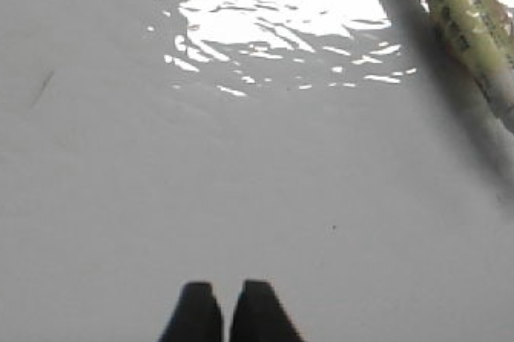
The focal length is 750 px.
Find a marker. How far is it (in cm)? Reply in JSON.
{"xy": [476, 29], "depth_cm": 26.8}
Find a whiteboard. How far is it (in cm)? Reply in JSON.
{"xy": [80, 52], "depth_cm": 26.2}
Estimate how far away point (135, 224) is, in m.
0.24
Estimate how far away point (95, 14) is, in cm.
26.8
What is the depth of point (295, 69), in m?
0.27
